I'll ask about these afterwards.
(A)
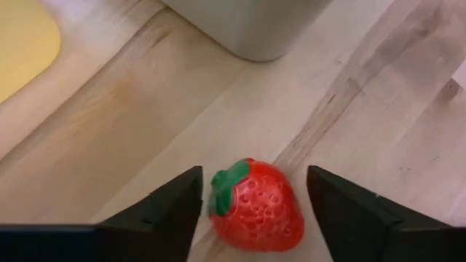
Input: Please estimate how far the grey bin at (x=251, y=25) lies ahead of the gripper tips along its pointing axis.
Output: 0.01 m
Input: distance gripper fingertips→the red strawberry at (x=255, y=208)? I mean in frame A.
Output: 0.02 m
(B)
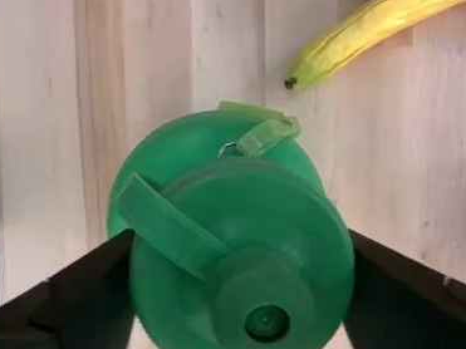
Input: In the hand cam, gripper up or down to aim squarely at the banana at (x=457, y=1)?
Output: Up
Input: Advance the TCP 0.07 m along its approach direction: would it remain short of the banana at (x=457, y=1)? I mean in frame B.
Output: Yes
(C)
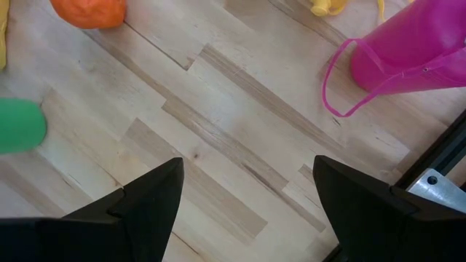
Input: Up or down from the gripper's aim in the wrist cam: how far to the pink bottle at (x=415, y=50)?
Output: Up by 0.05 m
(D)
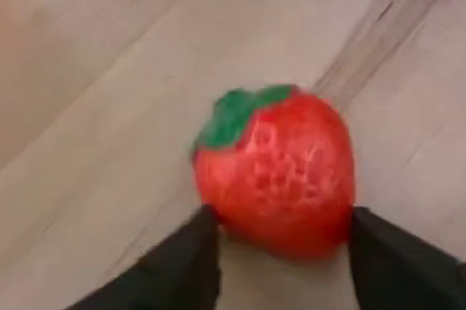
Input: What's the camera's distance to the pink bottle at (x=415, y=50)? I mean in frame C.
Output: 0.16 m
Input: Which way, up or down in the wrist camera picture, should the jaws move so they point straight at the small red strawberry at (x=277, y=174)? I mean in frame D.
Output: Up
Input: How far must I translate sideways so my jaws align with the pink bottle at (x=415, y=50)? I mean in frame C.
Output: Right by 0.11 m
